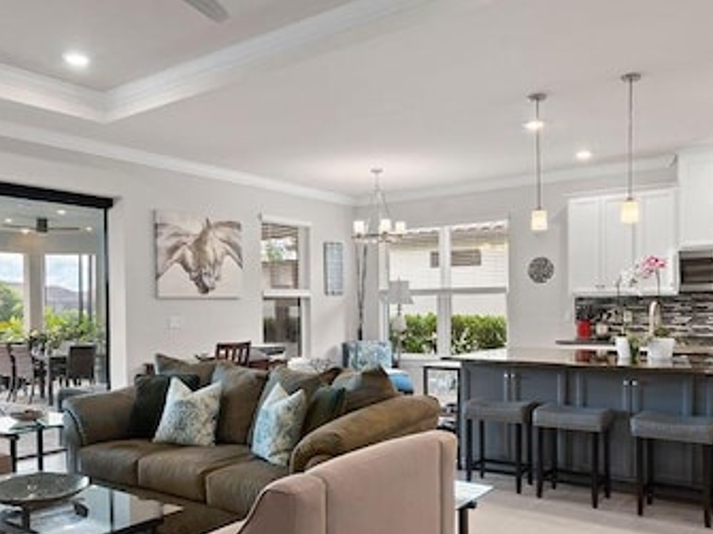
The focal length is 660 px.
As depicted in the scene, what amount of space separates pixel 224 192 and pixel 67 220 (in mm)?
1689

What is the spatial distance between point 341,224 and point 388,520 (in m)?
7.39

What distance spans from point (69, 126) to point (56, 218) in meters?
1.22

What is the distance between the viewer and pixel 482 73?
4379mm

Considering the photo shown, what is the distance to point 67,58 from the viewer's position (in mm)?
4354

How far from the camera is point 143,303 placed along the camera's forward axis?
20.7 ft

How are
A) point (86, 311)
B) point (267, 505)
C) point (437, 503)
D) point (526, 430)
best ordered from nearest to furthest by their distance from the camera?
point (267, 505), point (437, 503), point (526, 430), point (86, 311)

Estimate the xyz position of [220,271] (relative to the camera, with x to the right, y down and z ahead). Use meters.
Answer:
(-1.47, 0.06, 7.08)

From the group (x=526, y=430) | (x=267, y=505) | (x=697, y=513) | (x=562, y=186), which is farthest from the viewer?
(x=562, y=186)

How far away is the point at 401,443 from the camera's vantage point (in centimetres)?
187

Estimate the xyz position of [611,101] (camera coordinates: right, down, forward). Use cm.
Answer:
(187, -121, 506)

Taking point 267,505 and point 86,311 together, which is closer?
point 267,505

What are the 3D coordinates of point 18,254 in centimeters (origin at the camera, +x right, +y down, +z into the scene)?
(-303, -10, 584)

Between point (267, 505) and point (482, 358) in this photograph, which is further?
point (482, 358)

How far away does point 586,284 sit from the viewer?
7.17 meters

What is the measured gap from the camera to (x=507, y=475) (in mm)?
4991

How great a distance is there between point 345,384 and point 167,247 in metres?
3.62

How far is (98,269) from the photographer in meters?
6.34

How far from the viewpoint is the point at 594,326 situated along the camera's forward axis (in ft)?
23.8

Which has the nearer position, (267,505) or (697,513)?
(267,505)

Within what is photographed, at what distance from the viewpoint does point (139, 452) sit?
3.72 meters

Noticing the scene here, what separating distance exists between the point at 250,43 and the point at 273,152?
2.28m

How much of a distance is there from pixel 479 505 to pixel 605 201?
3978 millimetres
